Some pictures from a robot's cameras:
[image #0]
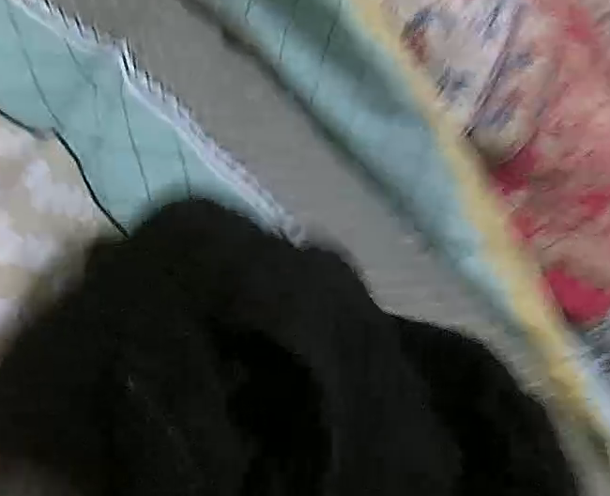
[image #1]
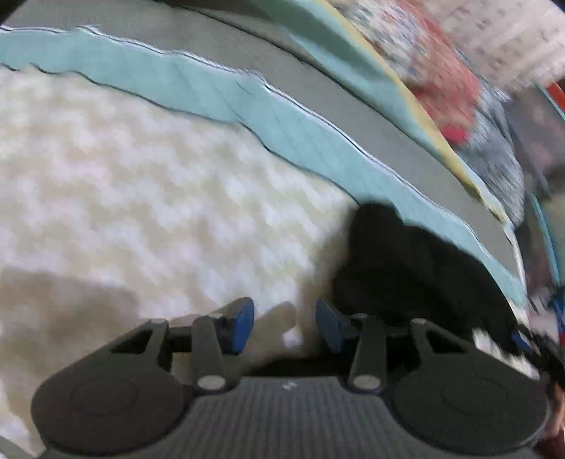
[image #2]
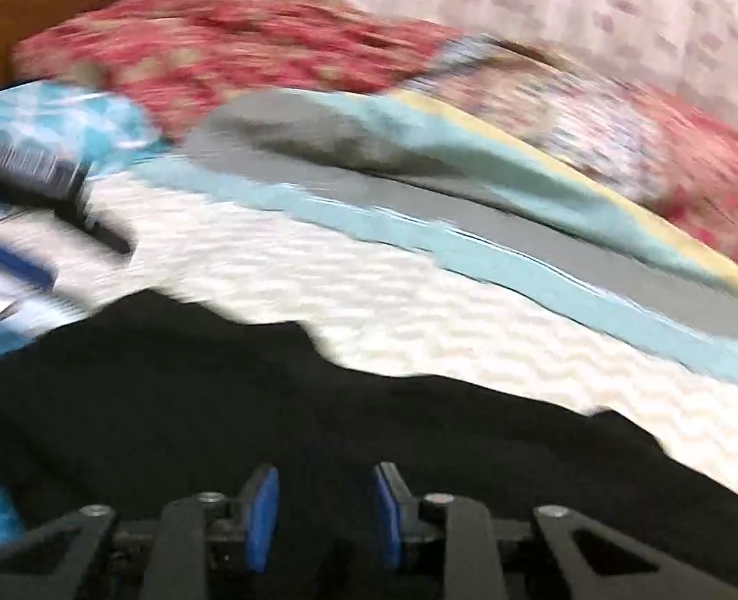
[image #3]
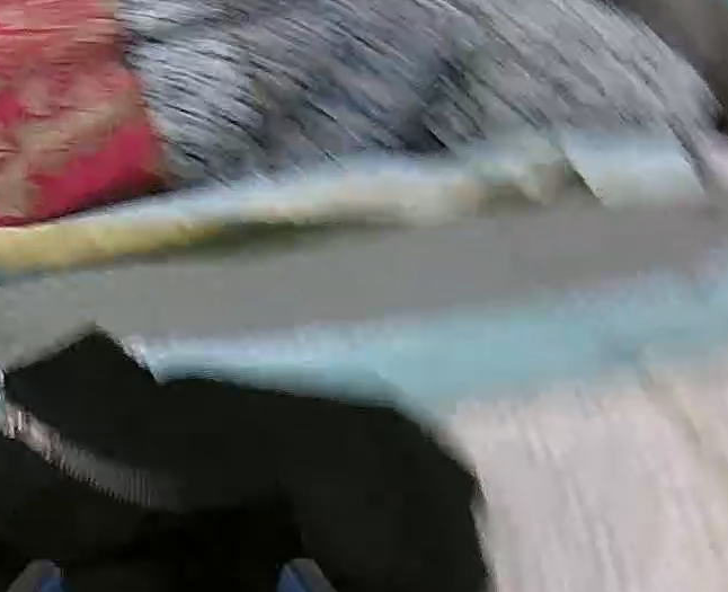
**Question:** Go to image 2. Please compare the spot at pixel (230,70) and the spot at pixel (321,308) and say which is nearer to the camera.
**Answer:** Closer: the spot at pixel (321,308)

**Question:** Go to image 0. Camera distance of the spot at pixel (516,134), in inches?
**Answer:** Looks like 19.9 inches.

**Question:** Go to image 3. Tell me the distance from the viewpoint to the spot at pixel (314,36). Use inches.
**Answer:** About 26.7 inches from the camera.

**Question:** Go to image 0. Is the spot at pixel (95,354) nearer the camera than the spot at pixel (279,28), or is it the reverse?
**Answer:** Should be the spot at pixel (95,354).

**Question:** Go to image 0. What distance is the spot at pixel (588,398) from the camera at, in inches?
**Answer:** About 22.1 inches from the camera.

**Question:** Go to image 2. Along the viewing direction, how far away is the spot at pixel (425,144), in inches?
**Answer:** 28.4 inches or so.

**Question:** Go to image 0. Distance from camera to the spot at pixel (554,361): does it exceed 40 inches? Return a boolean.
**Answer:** false

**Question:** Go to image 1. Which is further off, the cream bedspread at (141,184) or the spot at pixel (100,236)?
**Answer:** The cream bedspread at (141,184), it's more distant.

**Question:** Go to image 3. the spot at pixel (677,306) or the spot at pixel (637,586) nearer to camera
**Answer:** The nearer one is the spot at pixel (637,586).

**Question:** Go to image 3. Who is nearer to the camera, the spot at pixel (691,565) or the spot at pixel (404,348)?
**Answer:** Pretty sure it's the spot at pixel (691,565).

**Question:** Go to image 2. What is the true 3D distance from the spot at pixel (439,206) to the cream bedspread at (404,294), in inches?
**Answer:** Estimated: 9.1 inches.

